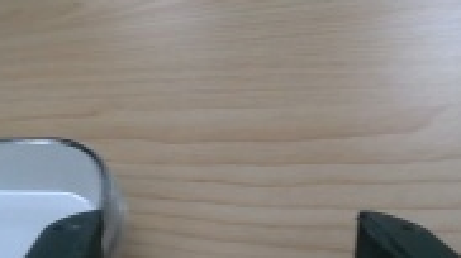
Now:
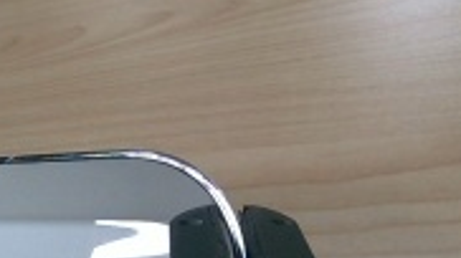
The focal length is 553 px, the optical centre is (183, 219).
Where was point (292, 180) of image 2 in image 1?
[241, 138]
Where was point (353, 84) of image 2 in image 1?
[318, 60]
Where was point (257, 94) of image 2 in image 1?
[225, 64]
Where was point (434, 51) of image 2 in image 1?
[402, 36]
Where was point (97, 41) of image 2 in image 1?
[90, 14]
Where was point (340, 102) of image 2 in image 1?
[302, 74]
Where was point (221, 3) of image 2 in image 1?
out of view
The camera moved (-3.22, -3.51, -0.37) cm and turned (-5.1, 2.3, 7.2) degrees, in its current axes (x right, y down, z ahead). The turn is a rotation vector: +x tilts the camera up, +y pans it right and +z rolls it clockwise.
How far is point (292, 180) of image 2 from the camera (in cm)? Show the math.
In image 1: (241, 138)
Lens distortion: small
With the camera's turn undone = (241, 138) rotated by (5.1, -2.3, -7.2) degrees = (206, 82)
Parallax in y = 82 - 180 = -98 px
Pixels from centre = 82 - 219 = -137 px
Depth = (focal length * move down - pixels from centre * move ahead) / parallax = (553 * (-3.51) - (-137) * (-0.37)) / (-98) = (-1941.03 - 50.69) / (-98) = -1991.72 / (-98) = 20.3 cm
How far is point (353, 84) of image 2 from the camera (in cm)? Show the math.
In image 1: (318, 60)
Lens distortion: small
With the camera's turn undone = (318, 60) rotated by (5.1, -2.3, -7.2) degrees = (274, -8)
Parallax in y = -8 - 84 = -92 px
Pixels from centre = -8 - 219 = -227 px
Depth = (focal length * move down - pixels from centre * move ahead) / parallax = (553 * (-3.51) - (-227) * (-0.37)) / (-92) = (-1941.03 - 83.99) / (-92) = -2025.02 / (-92) = 22.0 cm
